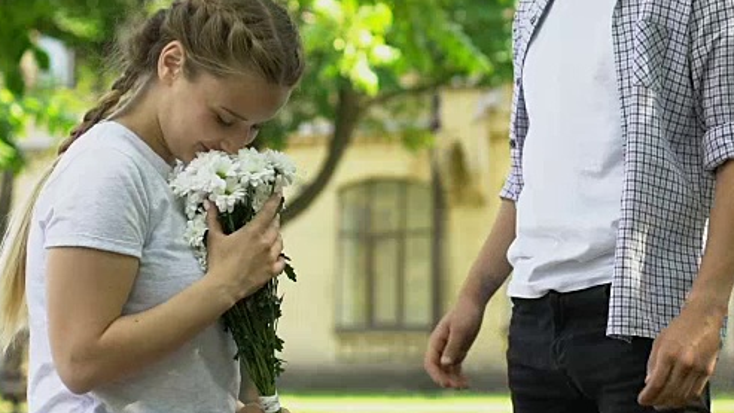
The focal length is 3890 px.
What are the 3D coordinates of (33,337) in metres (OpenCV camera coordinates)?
(-0.53, 0.21, 6.20)

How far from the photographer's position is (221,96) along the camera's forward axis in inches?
243

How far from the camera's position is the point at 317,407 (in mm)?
50083

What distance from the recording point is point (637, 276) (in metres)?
6.81

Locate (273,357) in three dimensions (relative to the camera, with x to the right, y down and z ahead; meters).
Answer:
(-0.15, 0.25, 6.35)

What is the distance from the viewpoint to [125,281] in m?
5.97

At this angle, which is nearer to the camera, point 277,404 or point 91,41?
point 277,404

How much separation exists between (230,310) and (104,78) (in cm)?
103

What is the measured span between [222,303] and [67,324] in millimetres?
253

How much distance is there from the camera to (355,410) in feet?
159

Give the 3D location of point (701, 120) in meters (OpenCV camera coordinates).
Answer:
(0.60, -0.16, 7.02)

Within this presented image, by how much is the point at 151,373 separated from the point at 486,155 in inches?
2336

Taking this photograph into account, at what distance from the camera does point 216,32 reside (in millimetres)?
6241

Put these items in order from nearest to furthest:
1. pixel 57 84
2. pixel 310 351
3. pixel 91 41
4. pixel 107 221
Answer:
pixel 107 221, pixel 91 41, pixel 57 84, pixel 310 351

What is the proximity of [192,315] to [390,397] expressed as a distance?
166 feet

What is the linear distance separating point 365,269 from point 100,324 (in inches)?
2440

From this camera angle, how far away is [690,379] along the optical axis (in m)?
6.61

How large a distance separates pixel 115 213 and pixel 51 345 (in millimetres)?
227

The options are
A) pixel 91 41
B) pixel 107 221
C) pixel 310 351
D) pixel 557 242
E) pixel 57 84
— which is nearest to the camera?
pixel 107 221

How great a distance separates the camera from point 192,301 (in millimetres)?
6007

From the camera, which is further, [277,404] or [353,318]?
[353,318]

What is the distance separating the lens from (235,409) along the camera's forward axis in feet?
21.1
